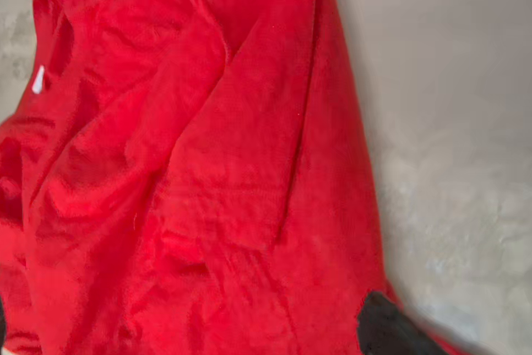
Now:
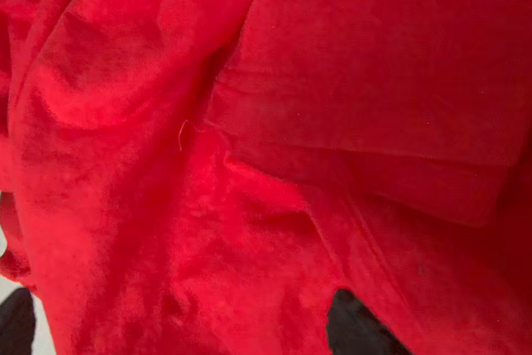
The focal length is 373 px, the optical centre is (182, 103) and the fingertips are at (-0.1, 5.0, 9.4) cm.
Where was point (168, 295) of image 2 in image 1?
[123, 326]
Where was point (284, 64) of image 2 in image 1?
[189, 179]
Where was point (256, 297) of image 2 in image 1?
[176, 317]
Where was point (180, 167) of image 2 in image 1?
[133, 242]
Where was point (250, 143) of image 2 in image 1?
[173, 222]
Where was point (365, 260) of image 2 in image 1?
[230, 281]
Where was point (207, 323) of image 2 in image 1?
[147, 341]
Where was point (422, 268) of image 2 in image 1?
[254, 281]
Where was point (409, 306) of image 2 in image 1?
[250, 303]
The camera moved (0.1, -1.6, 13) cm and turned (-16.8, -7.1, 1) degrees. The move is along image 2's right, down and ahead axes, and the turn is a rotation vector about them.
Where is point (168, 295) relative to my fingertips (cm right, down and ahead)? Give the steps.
Match in image 1: (123, 326)
Lens distortion: small, but non-square pixels can throw off triangulation
Depth ≈ 16.7 cm
Right of the camera ≈ -0.7 cm
Down from the camera ≈ 8.1 cm
Offset = (right, down, depth) - fingertips = (-0.7, 8.1, 16.7) - (-0.1, 5.0, 9.4) = (-0.6, 3.1, 7.3) cm
Is that point where the fingertips would close? no
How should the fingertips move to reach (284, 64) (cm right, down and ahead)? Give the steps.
Match in image 1: (189, 179)
Lens distortion: small
Without the rotation = (189, 179) rotated by (16.8, 7.1, -1) degrees = (236, 68)
Parallax in x = 236 - 284 = -48 px
Pixels from centre = 236 - 182 = 54 px
Depth = (focal length · move right - pixels from centre · move ahead) / parallax = (373 · 0.1 - 54 · 13) / (-48) = (37.3 - 702) / (-48) = -664.7 / (-48) = 13.8 cm
Right of the camera = (x - centre x) · depth / focal length = (284 - 182) · 13.8 / 373 = 3.8 cm
Down from the camera = (y - centre y) · depth / focal length = (64 - 103) · 13.8 / 373 = -1.4 cm
Offset = (right, down, depth) - fingertips = (3.8, -1.4, 13.8) - (-0.1, 5.0, 9.4) = (3.9, -6.4, 4.4) cm
Is that point where the fingertips would close? no
